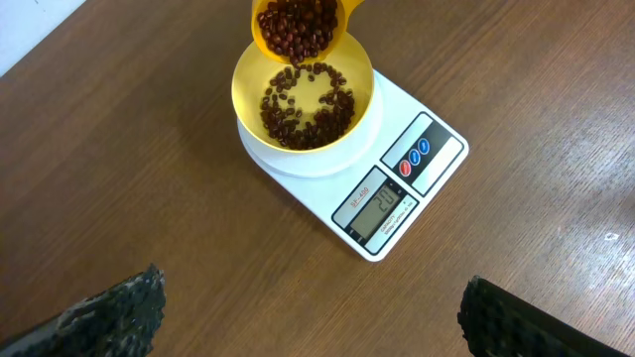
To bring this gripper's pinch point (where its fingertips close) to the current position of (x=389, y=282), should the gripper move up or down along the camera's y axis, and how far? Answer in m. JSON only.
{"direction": "down", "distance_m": 0.065}

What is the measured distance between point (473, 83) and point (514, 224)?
15.3cm

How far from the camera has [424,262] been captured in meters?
0.309

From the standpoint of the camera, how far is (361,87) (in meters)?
0.288

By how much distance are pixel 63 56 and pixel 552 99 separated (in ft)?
1.868

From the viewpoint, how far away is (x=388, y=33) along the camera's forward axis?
14.49 inches

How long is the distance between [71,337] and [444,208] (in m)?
0.310

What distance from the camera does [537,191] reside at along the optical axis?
1.037 feet

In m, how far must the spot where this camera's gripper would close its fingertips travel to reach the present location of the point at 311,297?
0.229

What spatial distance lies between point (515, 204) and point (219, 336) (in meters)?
0.315

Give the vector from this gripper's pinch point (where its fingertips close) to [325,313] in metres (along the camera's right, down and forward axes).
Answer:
(0.008, 0.094, 0.210)

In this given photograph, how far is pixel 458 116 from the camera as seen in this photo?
33.9 centimetres

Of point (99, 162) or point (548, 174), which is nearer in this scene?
point (548, 174)

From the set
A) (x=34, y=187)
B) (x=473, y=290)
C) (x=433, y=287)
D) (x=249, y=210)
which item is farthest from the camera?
(x=34, y=187)

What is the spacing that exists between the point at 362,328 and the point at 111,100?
1.233 feet

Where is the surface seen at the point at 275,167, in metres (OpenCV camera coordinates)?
(-0.041, -0.012, 0.306)

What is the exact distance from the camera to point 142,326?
84 mm

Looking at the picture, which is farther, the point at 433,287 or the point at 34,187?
the point at 34,187

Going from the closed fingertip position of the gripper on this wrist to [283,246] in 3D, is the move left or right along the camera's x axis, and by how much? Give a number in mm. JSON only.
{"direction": "left", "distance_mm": 34}

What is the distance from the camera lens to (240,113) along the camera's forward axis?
270 millimetres

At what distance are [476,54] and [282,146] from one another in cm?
24.2

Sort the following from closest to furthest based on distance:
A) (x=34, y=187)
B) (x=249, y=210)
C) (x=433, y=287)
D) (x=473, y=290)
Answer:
(x=473, y=290) < (x=433, y=287) < (x=249, y=210) < (x=34, y=187)

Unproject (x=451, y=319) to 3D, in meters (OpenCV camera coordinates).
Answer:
(0.124, 0.130, 0.296)

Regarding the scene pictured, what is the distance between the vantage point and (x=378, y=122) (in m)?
0.312

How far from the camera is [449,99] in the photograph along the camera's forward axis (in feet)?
1.130

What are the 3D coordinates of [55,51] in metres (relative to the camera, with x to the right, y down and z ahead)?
(-0.328, -0.160, 0.398)
